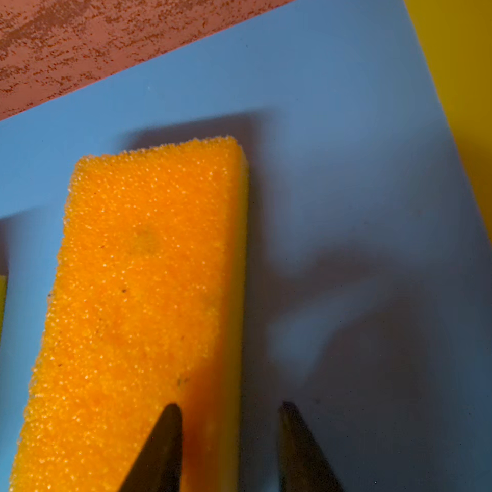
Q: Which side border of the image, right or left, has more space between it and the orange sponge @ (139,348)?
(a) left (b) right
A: b
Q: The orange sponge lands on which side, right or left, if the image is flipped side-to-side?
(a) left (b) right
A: b
